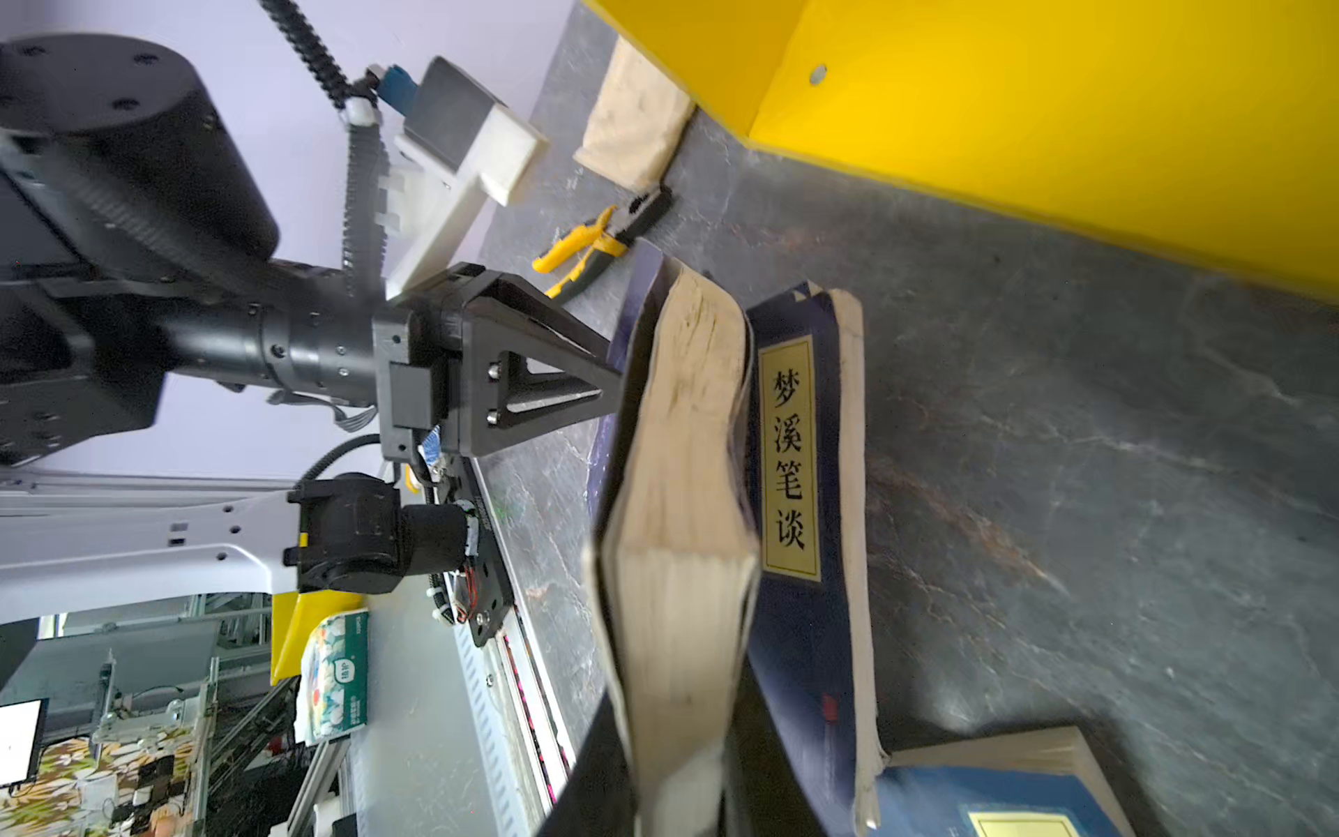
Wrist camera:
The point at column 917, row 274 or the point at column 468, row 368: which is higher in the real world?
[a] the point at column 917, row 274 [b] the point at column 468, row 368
b
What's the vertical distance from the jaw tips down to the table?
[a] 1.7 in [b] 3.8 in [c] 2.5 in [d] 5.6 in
d
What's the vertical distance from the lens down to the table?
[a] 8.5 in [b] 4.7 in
a
